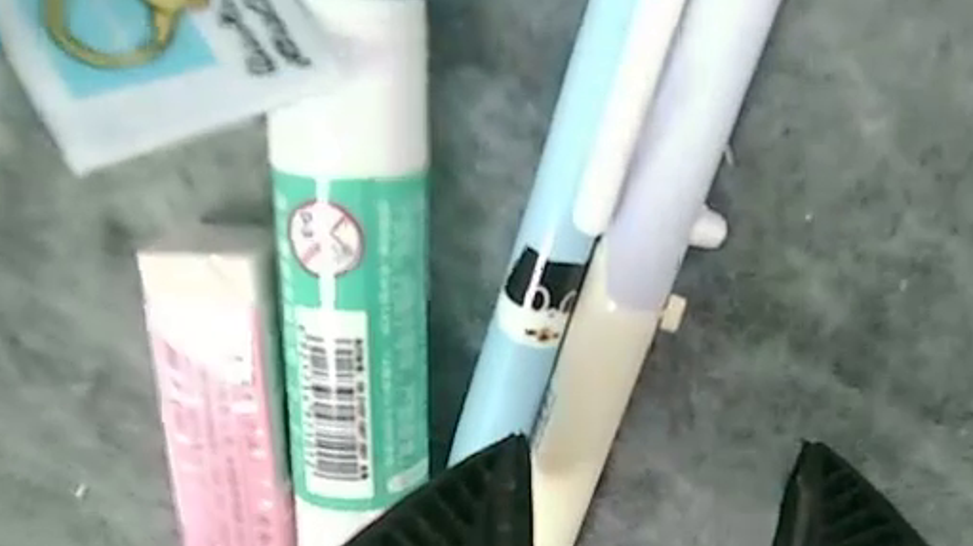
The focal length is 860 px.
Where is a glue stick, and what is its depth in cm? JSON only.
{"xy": [345, 149], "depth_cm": 10.8}
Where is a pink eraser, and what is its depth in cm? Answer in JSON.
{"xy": [210, 282], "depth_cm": 11.5}
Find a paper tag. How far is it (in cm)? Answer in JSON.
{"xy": [151, 35], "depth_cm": 9.3}
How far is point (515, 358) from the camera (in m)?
0.13
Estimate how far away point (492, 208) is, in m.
0.13
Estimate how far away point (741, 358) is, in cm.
13.3
